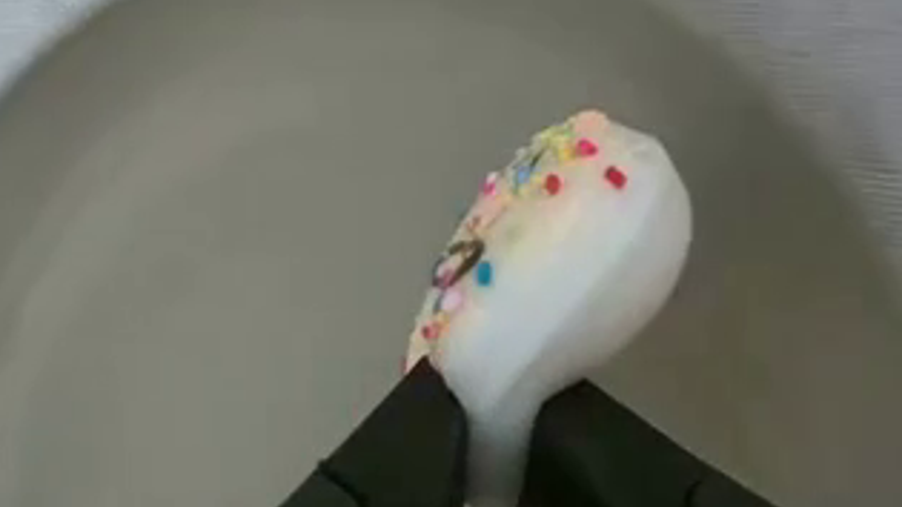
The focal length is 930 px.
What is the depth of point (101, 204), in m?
0.188
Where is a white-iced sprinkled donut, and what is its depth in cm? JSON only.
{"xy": [554, 276], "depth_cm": 9.2}
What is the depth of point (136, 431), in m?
0.177
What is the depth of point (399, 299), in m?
0.159
